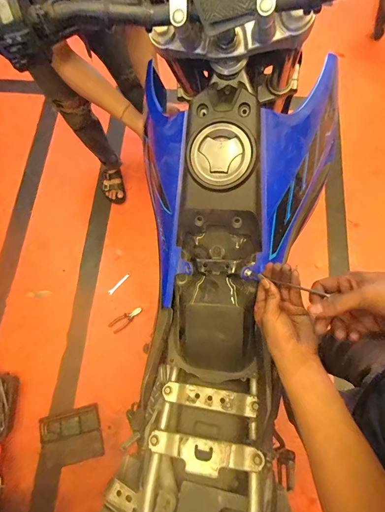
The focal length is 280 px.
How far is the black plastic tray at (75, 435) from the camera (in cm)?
117.3
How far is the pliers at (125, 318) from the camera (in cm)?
129.5
